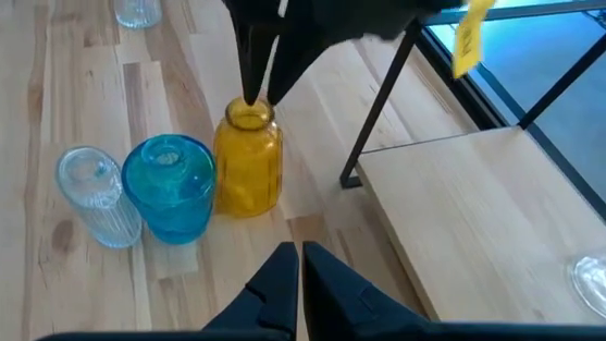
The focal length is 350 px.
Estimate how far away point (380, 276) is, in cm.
31.8
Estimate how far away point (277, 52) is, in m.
0.243
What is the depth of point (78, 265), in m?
0.295
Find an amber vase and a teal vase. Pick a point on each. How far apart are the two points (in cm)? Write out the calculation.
Amber vase: at (249, 158), depth ≈ 26.9 cm
Teal vase: at (170, 186), depth ≈ 25.0 cm
Difference in the image plane ≈ 5.9 cm
Depth difference = 26.9 - 25.0 = 1.9 cm
Total distance = sqrt(difference in the image plane^2 + depth difference^2) = sqrt(5.9^2 + 1.9^2) = 6.2 cm
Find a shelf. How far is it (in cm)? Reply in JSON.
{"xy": [477, 218], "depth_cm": 31.0}
